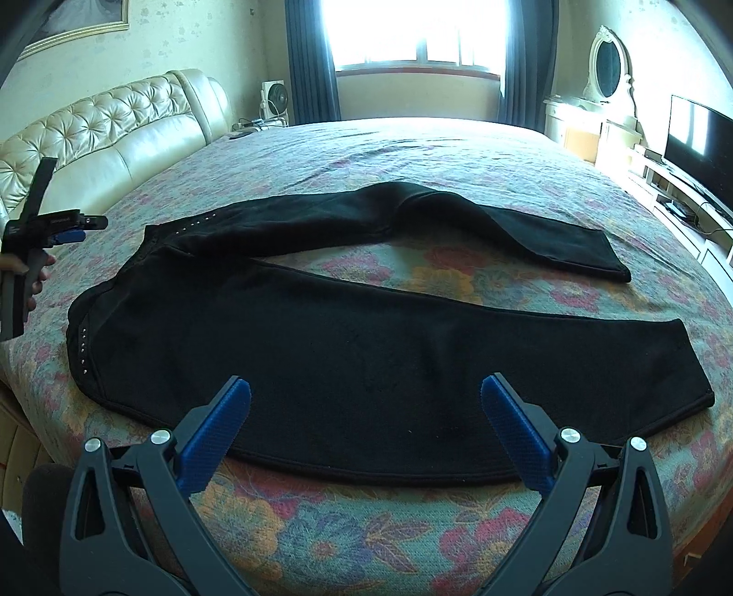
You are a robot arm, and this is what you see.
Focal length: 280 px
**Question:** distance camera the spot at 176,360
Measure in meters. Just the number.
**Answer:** 0.224

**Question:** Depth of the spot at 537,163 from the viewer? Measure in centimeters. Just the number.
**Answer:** 64.9

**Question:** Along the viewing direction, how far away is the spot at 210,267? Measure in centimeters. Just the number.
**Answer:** 32.5

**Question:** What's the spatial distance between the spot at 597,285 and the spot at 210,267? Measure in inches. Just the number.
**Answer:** 19.5

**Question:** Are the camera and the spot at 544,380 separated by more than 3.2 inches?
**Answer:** yep

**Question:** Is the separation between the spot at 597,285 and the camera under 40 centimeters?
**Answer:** yep

